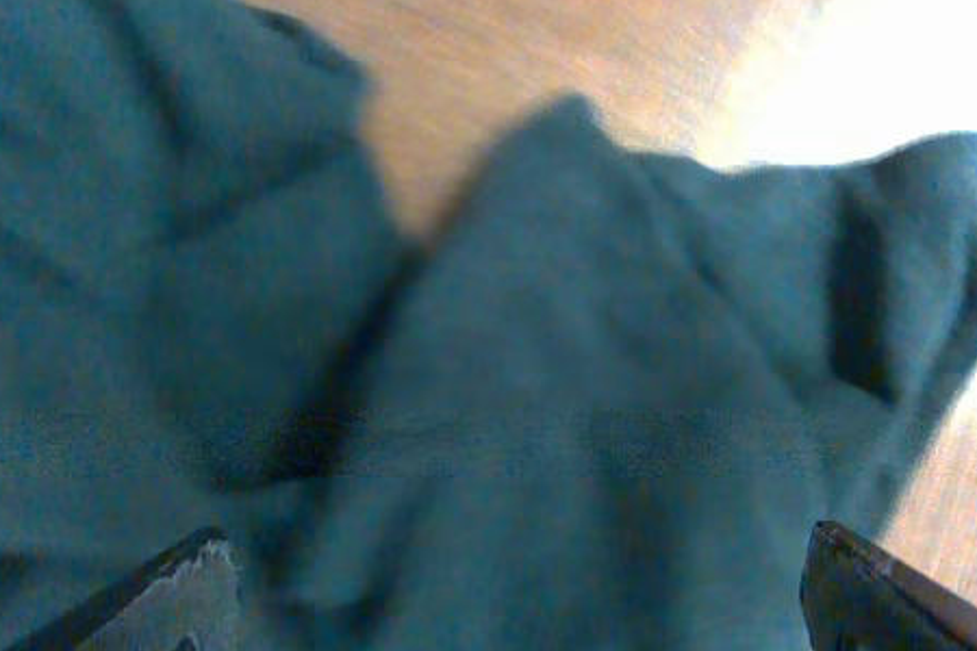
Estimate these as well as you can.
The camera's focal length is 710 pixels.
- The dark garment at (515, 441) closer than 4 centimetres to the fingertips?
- nope
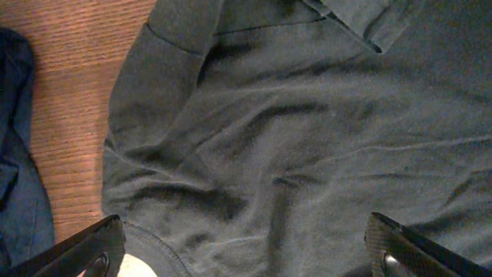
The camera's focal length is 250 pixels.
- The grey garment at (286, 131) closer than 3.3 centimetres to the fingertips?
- nope
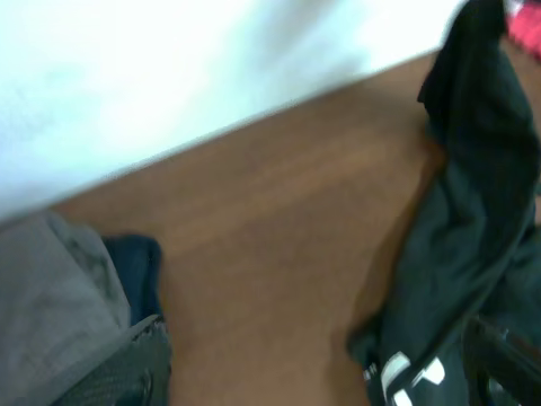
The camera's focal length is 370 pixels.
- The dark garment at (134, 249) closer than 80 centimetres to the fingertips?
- yep
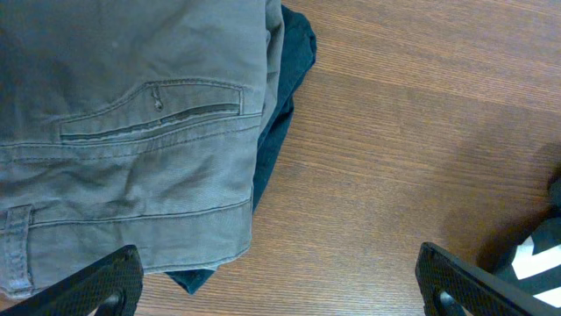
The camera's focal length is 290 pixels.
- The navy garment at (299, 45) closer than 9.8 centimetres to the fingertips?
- nope
